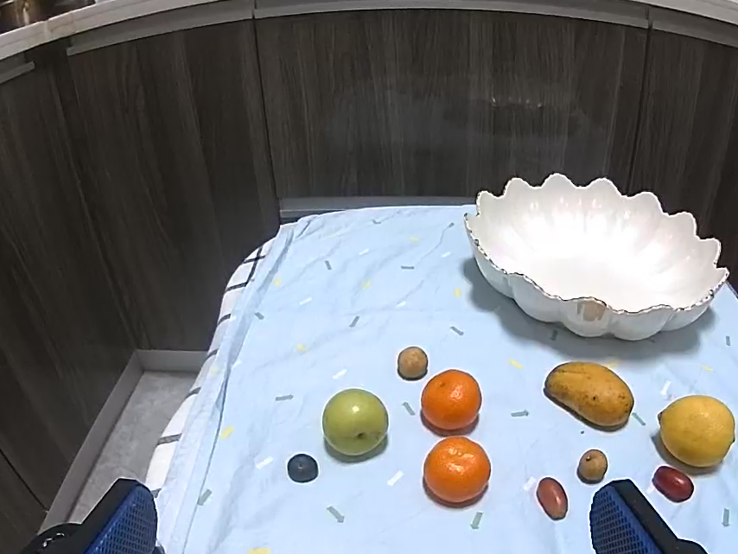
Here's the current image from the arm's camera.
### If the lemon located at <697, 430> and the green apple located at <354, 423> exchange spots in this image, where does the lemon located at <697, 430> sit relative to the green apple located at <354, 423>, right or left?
left

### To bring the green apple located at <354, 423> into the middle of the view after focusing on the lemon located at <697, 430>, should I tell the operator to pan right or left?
left

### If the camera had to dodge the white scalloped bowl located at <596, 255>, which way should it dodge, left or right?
left

